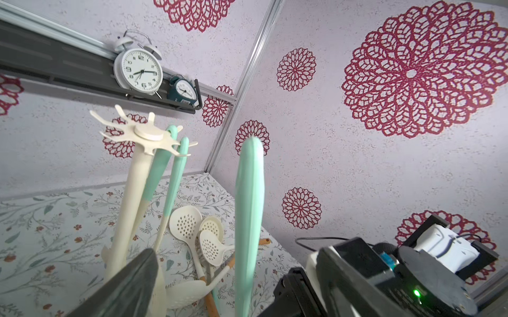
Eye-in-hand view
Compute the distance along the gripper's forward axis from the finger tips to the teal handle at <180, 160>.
4.3 in

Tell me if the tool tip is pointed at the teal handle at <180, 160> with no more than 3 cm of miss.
no

